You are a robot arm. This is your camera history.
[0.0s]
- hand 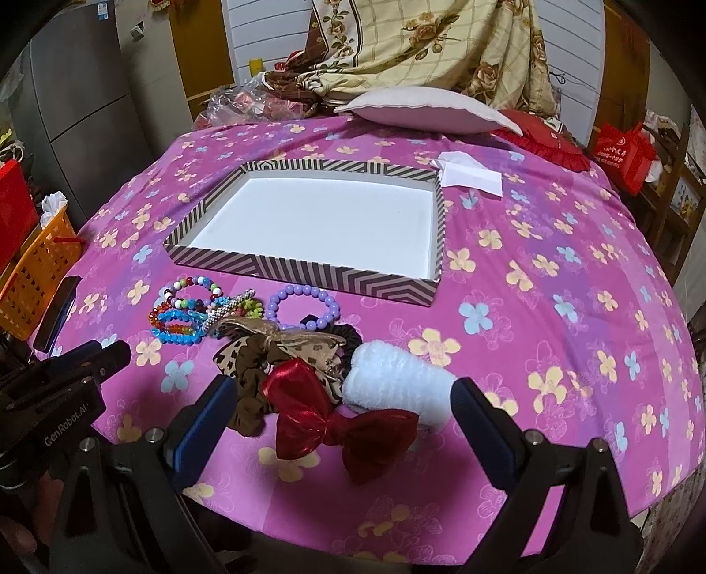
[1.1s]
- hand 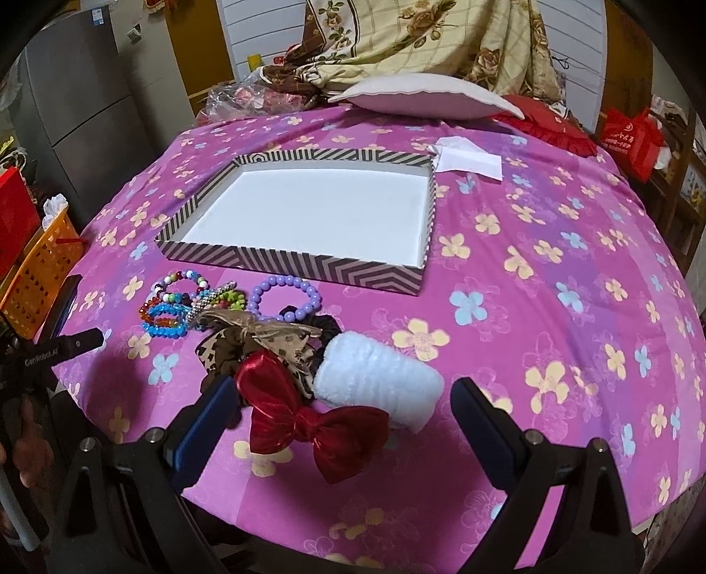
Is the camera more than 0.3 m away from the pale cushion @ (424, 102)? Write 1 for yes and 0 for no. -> 1
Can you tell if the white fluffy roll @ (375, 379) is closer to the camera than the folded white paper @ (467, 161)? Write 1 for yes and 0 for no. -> 1
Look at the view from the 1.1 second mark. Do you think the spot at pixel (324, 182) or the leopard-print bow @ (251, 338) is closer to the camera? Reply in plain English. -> The leopard-print bow @ (251, 338) is nearer the lens.
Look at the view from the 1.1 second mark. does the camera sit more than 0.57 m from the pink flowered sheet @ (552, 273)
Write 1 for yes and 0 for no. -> 0
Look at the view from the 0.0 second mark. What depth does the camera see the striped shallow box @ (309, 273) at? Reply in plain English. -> It's roughly 0.257 m from the lens.
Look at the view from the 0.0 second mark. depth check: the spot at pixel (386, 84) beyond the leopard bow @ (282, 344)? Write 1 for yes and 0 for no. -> 1
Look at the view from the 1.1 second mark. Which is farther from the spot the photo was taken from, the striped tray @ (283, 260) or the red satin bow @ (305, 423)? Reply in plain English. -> Probably the striped tray.
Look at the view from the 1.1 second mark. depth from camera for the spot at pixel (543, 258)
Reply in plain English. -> The camera is 0.249 m from the spot at pixel (543, 258).
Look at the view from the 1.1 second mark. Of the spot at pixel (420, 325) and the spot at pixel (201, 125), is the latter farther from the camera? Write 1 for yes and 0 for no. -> 1
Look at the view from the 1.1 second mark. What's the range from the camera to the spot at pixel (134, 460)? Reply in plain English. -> Looks like 0.050 m.
